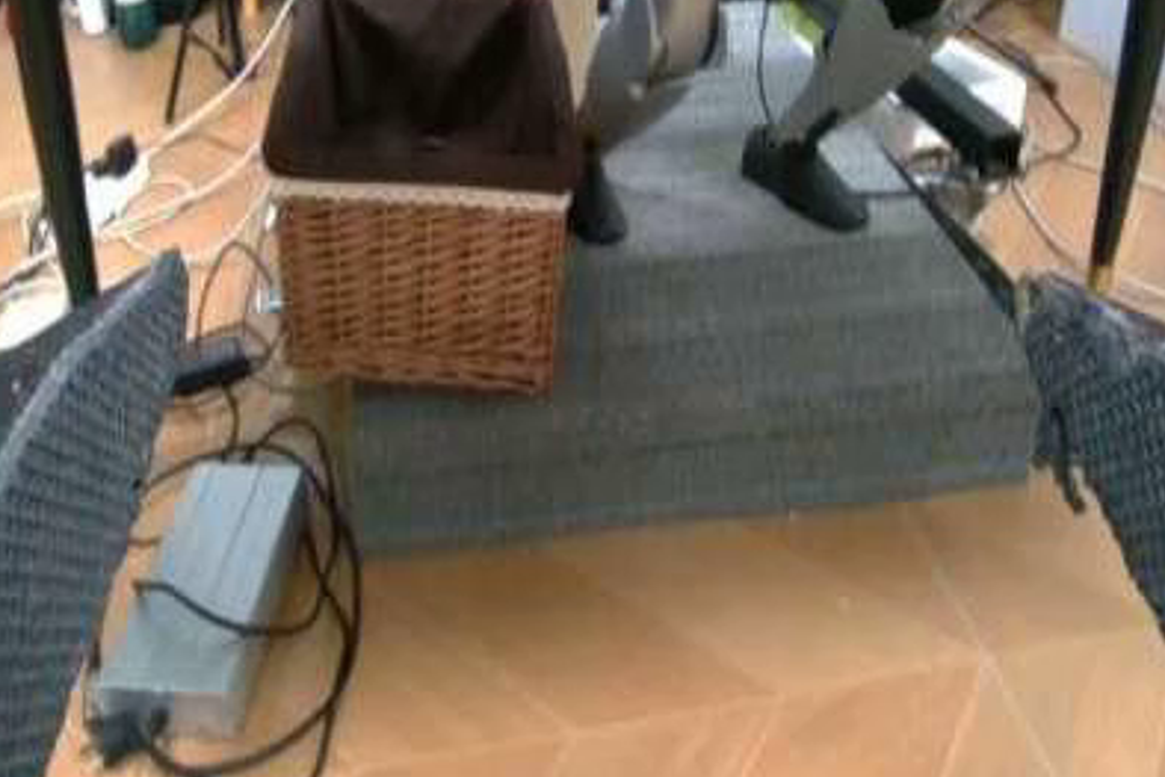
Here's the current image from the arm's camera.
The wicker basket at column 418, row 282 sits 991 millimeters from the camera.
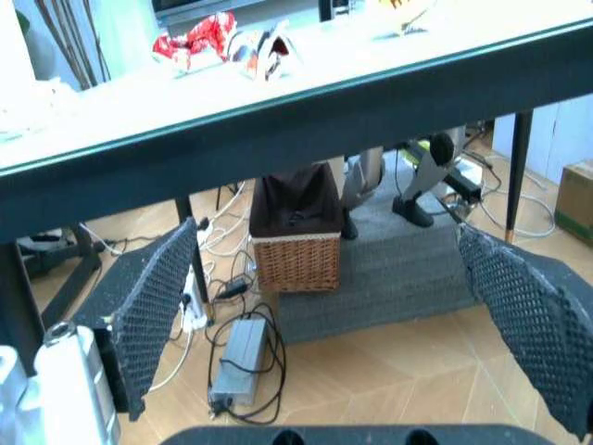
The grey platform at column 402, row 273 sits 1090 millimeters from the camera.
